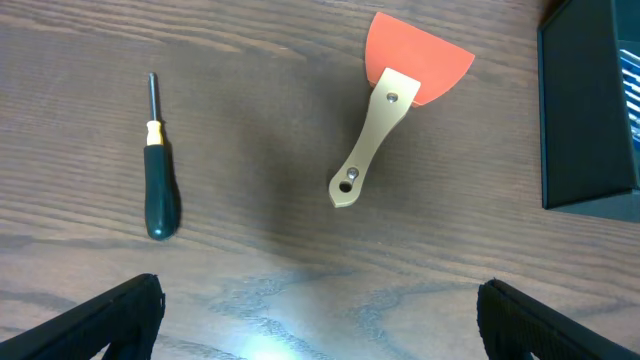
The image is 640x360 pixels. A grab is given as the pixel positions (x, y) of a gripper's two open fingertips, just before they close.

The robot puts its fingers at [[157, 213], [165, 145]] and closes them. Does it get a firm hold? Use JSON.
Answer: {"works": false, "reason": "too_narrow"}

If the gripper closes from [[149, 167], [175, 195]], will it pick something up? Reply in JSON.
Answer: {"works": false, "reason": "too_narrow"}

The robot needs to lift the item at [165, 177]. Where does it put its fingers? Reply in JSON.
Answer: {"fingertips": [[138, 183], [187, 176]]}

